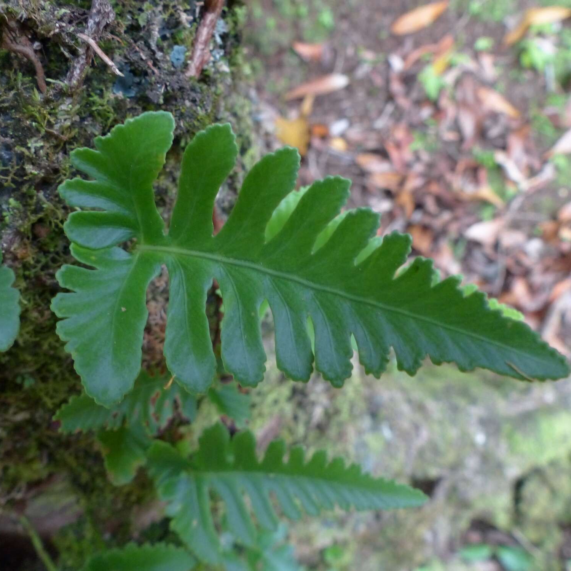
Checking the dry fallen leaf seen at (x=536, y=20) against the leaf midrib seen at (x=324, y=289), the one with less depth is the leaf midrib.
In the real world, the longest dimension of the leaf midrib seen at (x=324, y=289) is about four inches.
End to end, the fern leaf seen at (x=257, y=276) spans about five inches.
